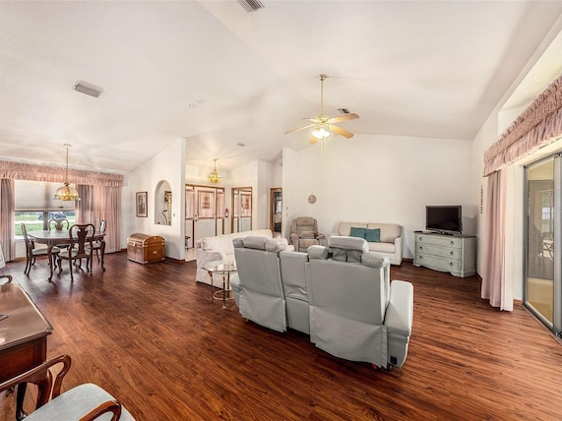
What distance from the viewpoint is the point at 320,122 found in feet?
11.7

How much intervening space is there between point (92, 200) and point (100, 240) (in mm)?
2018

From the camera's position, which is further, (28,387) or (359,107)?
(359,107)

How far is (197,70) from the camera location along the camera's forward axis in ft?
11.0

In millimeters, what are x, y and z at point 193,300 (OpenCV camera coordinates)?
(-1284, 1316, 3626)

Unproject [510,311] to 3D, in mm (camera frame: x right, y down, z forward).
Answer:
(3007, 1322, 3294)

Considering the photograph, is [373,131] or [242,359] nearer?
[242,359]

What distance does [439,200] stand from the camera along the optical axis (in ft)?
19.4

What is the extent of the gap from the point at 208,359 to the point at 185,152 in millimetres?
5283

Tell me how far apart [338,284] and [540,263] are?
297cm

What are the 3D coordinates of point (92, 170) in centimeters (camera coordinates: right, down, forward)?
(-511, -108, 667)

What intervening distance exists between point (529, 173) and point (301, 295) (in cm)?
351

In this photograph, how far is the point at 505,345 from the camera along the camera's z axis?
2510mm

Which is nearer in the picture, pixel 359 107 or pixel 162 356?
pixel 162 356

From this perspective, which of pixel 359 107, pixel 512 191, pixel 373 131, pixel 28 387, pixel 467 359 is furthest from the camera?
pixel 373 131

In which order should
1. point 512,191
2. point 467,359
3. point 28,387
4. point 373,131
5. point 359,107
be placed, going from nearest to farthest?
point 28,387 → point 467,359 → point 512,191 → point 359,107 → point 373,131

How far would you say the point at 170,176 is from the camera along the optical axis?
20.0ft

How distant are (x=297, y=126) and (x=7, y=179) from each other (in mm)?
6769

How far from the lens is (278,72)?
363 centimetres

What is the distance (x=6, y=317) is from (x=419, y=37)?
3.69 meters

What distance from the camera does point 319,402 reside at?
177cm

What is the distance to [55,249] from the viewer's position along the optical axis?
528 centimetres

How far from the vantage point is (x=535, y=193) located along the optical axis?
325 centimetres
